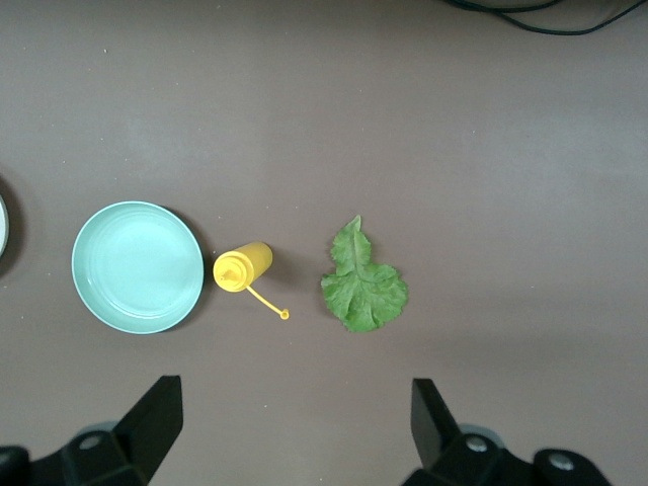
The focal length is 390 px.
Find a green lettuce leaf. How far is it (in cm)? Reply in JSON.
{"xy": [362, 285], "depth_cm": 57.7}
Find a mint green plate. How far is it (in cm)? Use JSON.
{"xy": [138, 266], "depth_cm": 59.2}
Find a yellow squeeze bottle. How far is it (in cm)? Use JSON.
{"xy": [244, 268], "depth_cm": 44.2}
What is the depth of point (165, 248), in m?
0.587
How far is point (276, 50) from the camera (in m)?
0.556
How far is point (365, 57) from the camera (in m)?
0.553
